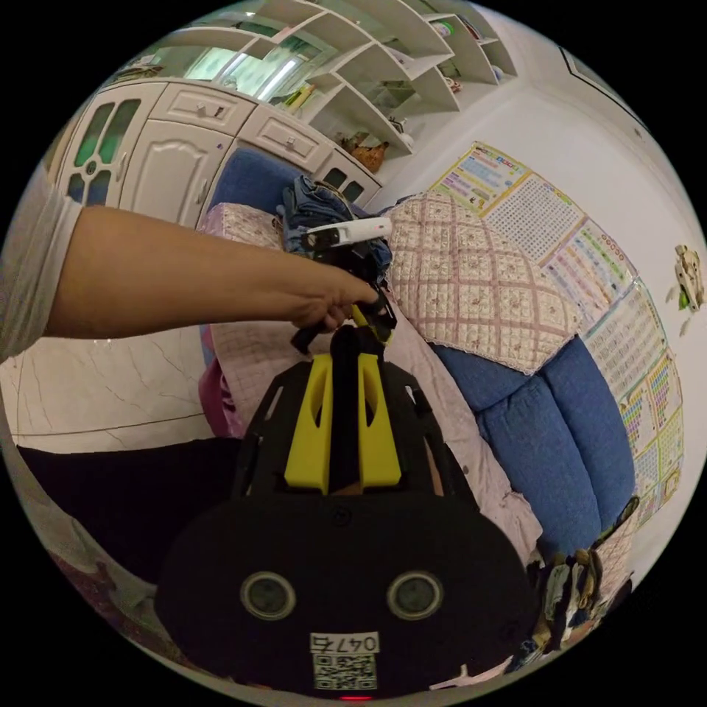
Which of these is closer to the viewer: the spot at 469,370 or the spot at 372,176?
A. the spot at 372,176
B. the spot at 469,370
B
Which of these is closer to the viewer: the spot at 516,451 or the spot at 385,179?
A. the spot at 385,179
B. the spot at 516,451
B
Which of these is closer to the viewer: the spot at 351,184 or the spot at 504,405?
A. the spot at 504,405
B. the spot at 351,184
A
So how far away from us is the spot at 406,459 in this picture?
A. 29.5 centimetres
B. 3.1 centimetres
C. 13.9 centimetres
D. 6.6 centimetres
D
